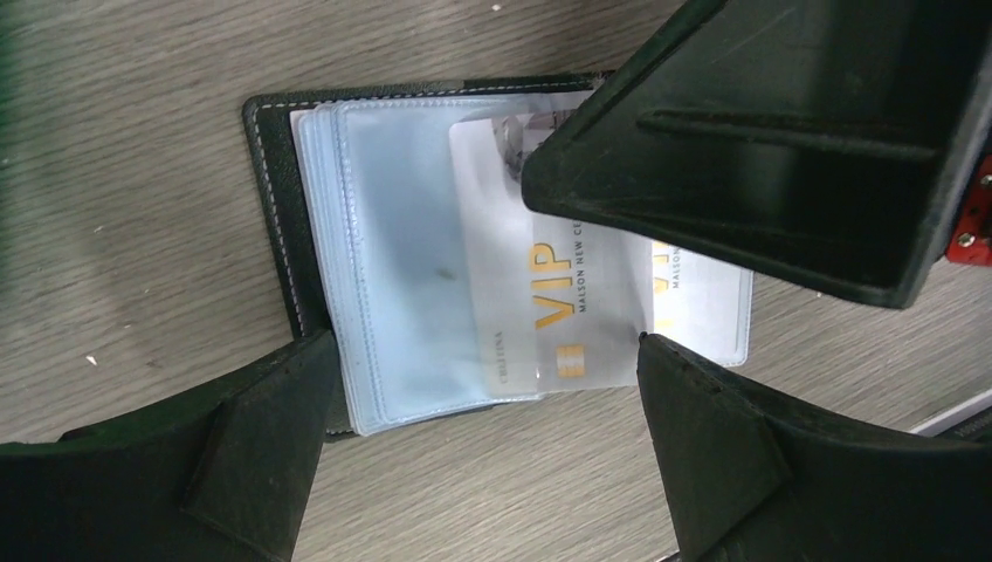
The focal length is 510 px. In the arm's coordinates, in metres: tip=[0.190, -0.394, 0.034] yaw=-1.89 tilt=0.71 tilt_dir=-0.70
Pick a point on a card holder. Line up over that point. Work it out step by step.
Card holder: at (267, 110)
Spot straight below the gripper: (481, 338)
Gap right in the image ~ -0.056 m
Gap up in the image ~ 0.066 m
Image right, in the arm's axes = (cos(yaw), sin(yaw)) = (cos(-1.89), sin(-1.89)) = (-0.314, -0.949)
Image up, in the arm's axes = (-sin(yaw), cos(yaw)) = (0.949, -0.314)
Move = gap right * image right + gap up * image up = -0.056 * (-0.314, -0.949) + 0.066 * (0.949, -0.314) = (0.080, 0.032) m
Goal = tip + move = (0.190, -0.394) + (0.080, 0.032) = (0.270, -0.362) m
Length of the move = sqrt(0.080**2 + 0.032**2) = 0.086 m
Lined up already (within 0.02 m)? 0.086 >= 0.02, so no
